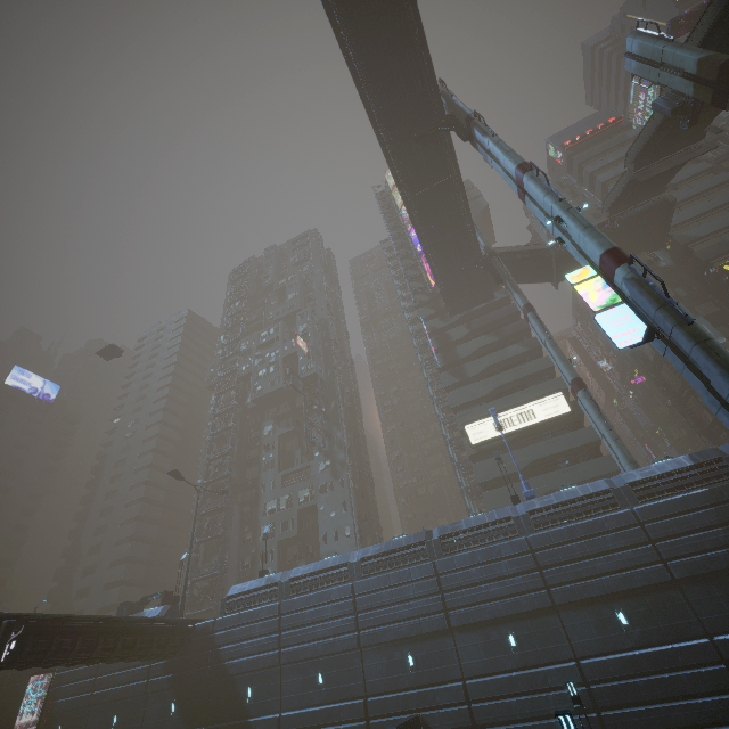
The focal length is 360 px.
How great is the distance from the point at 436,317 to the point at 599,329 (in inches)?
933

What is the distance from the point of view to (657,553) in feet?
63.4

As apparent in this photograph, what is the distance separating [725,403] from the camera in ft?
39.3

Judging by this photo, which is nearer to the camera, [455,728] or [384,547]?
[455,728]

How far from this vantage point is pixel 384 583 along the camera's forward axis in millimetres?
24203

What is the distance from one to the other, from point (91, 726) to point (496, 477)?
3849cm

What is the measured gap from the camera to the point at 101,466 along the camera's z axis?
70.2 m

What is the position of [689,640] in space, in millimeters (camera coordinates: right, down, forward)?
(15558, 13214, 17438)

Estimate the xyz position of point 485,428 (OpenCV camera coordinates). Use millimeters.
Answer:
(12751, 6765, 38312)

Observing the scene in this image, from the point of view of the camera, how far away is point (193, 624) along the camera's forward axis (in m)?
28.3

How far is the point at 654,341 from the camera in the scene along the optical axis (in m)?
14.4

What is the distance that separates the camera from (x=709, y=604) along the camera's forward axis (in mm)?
17656

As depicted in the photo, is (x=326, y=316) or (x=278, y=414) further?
(x=326, y=316)

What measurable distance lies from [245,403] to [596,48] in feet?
323

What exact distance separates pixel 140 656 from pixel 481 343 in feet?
139

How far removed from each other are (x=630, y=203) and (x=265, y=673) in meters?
51.7

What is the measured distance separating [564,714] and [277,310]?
223ft

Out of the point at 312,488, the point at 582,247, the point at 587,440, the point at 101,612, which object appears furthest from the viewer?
the point at 101,612

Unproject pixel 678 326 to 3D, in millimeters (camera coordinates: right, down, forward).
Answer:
(10997, -1337, 12773)

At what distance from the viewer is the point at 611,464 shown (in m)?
32.3

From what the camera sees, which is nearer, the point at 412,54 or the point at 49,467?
the point at 412,54

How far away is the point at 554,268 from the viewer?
40781 millimetres

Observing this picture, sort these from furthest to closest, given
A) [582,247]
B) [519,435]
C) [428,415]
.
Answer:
1. [428,415]
2. [519,435]
3. [582,247]
